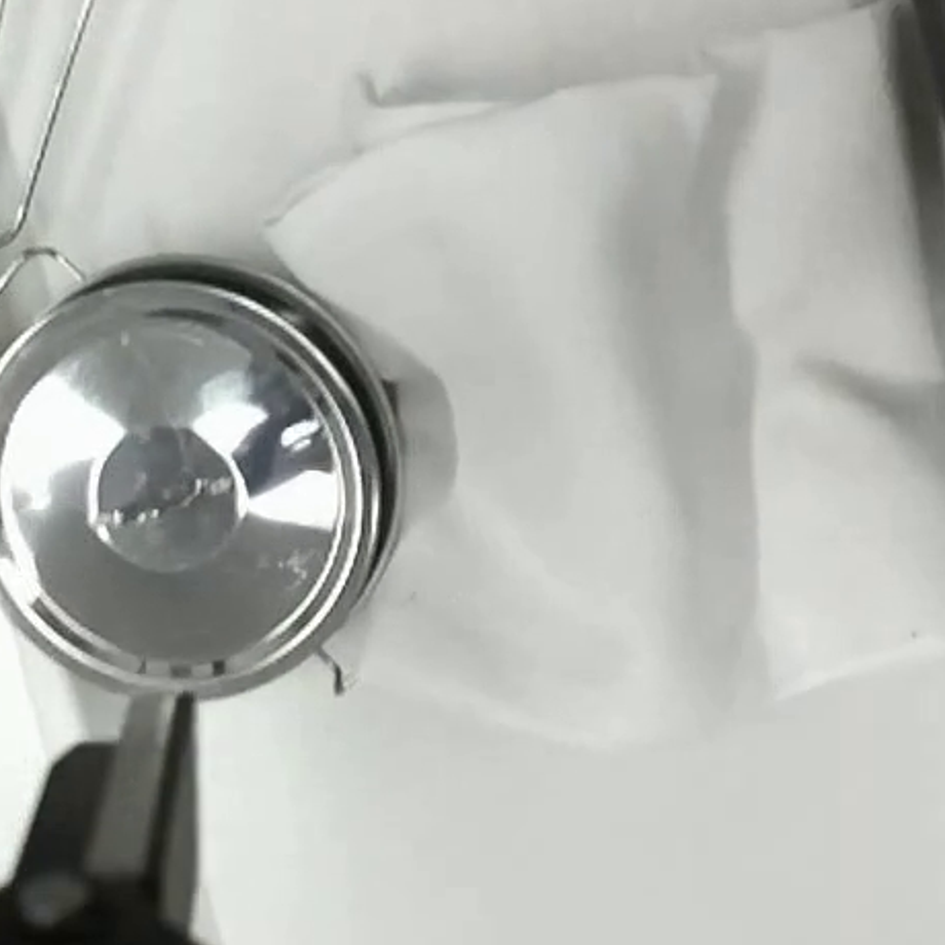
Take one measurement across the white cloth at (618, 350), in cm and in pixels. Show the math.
Physical size ≈ 16.5 cm
Endpoints: (570, 89), (690, 732)
Size in pixels = √((690 - 570)² + (732 - 89)²) = 654 px
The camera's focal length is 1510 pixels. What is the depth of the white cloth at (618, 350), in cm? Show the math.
Distance = focal length × physical size / size in pixels = 1510 × 16.5 / 654 = 38.1 cm
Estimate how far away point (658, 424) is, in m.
0.371
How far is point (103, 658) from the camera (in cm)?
37.7
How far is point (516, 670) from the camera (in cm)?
40.1
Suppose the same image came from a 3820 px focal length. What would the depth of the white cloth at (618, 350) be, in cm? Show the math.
Distance = focal length × physical size / size in pixels = 3820 × 16.5 / 654 = 96.4 cm
